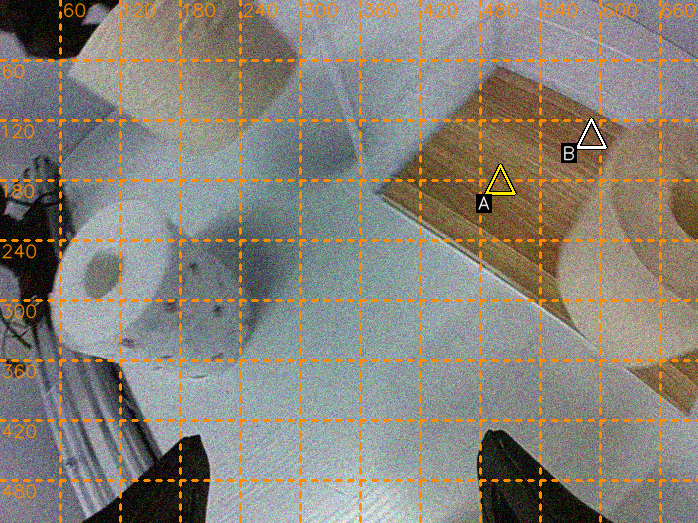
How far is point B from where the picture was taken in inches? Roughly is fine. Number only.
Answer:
11
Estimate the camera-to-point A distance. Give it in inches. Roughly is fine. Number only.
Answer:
11
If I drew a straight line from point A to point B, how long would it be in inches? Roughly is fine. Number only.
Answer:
4
